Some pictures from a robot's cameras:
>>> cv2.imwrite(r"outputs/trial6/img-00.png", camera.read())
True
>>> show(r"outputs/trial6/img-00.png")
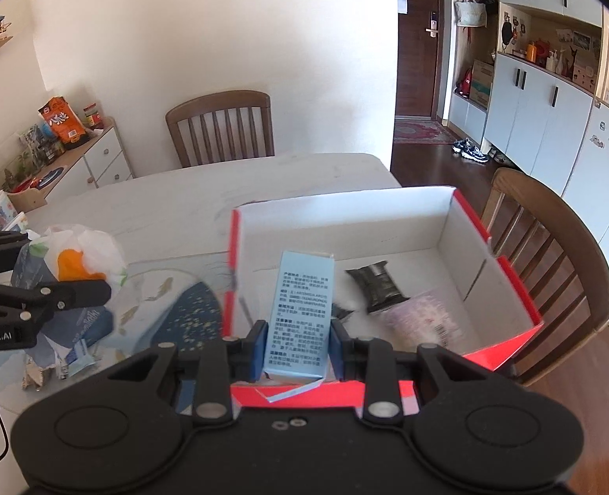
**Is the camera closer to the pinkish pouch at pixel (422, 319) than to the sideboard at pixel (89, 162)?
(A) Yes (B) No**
(A) Yes

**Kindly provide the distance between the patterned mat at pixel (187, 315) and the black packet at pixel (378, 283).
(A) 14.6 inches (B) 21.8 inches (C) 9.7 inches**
(C) 9.7 inches

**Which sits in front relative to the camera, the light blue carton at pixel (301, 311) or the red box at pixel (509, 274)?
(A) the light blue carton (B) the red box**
(A) the light blue carton

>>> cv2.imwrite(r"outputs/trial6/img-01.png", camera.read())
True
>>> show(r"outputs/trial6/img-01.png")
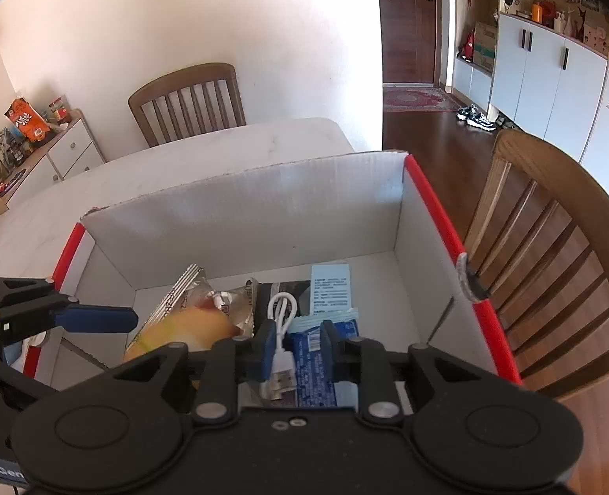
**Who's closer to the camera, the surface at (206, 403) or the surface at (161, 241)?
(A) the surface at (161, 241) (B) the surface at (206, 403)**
(B) the surface at (206, 403)

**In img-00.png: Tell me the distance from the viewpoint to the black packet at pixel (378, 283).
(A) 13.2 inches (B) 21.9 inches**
(A) 13.2 inches

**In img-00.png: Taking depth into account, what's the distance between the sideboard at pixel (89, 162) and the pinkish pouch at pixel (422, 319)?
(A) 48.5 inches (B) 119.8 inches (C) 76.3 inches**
(A) 48.5 inches

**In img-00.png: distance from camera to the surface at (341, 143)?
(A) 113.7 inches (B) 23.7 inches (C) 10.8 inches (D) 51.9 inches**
(D) 51.9 inches

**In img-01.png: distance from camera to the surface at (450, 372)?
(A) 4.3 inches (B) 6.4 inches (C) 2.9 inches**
(C) 2.9 inches

